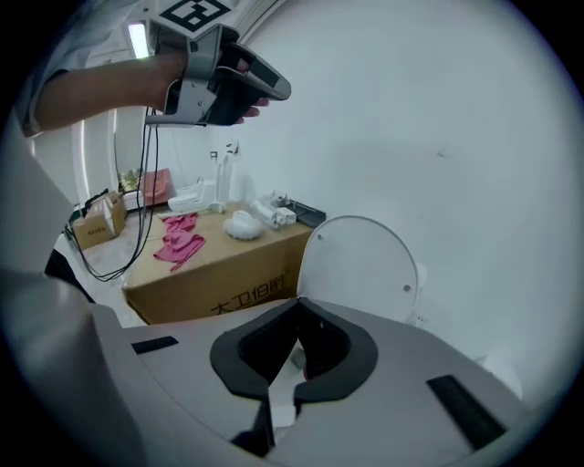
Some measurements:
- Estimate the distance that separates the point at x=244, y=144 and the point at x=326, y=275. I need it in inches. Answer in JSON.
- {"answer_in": 54.7}
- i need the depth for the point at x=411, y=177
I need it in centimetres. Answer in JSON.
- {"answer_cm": 35.4}
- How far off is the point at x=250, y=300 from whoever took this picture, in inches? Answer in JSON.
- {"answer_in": 21.1}
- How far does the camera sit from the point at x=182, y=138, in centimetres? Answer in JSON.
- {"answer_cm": 209.6}
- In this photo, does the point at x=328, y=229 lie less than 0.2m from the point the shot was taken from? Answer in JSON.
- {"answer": false}
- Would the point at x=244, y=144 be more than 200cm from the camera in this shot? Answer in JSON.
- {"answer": false}
